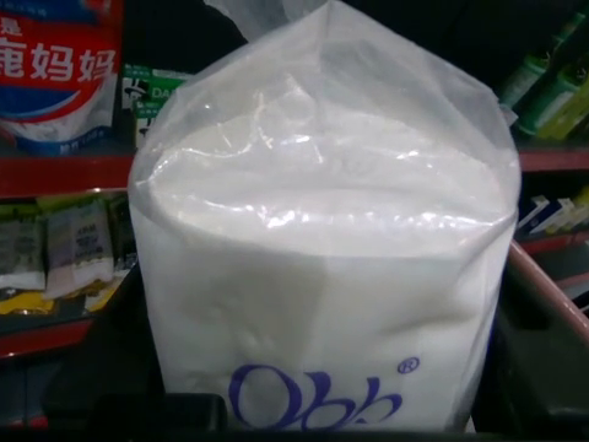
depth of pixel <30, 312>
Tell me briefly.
Pixel <30, 312> sits 0.655 m from the camera.
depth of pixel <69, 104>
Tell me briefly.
Pixel <69, 104> sits 0.352 m from the camera.
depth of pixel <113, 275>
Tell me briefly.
Pixel <113, 275> sits 0.668 m from the camera.
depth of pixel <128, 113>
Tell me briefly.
Pixel <128, 113> sits 0.425 m from the camera.
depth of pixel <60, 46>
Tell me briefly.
Pixel <60, 46> sits 0.320 m from the camera.
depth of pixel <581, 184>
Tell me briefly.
Pixel <581, 184> sits 1.162 m from the camera.
